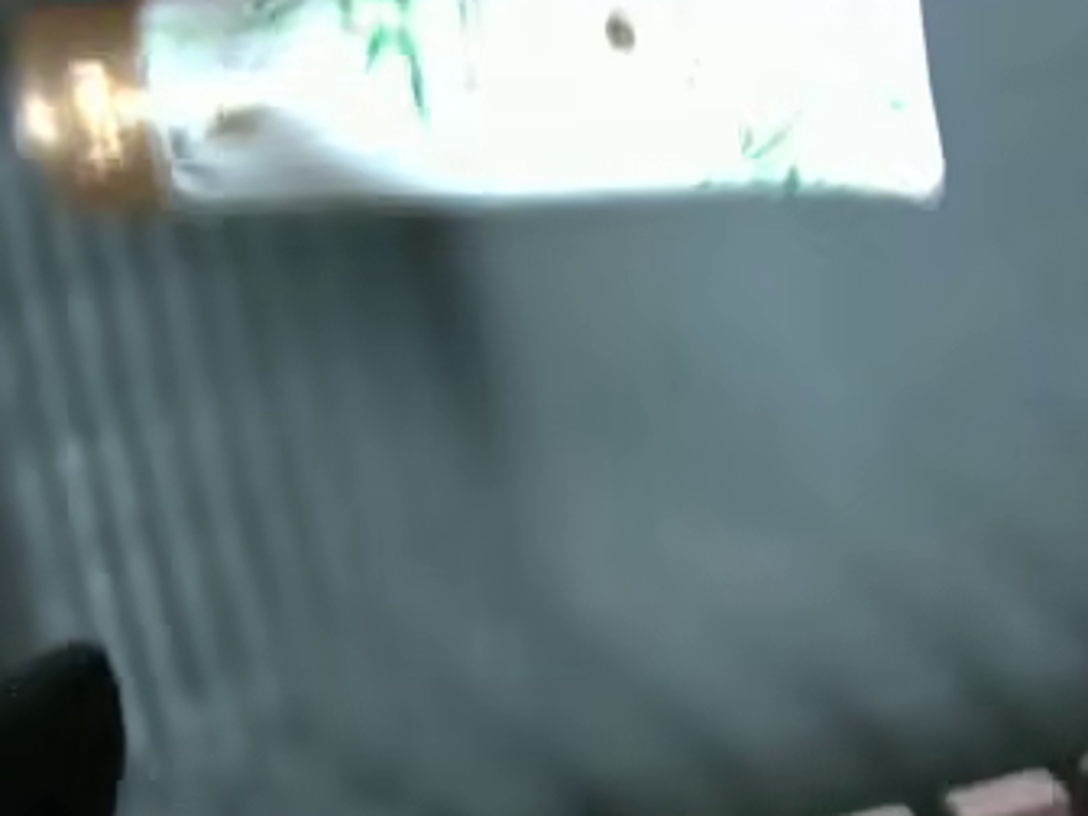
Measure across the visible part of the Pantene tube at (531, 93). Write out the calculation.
Actual span: about 21.1 cm
Edge pixels: (36, 158), (922, 43)
Span in pixels = sqrt((922 - 36)^2 + (158 - 43)^2) = 893 px
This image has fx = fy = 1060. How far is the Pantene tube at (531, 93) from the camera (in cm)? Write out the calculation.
Distance from the camera = focal length * actual span / span in pixels = 1060 * 21.1 / 893 = 25.0 cm
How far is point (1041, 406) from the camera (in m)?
0.278
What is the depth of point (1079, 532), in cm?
27.8
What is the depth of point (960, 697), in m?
0.275
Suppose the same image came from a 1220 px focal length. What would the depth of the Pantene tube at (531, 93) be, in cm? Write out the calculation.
Distance from the camera = focal length * actual span / span in pixels = 1220 * 21.1 / 893 = 28.8 cm
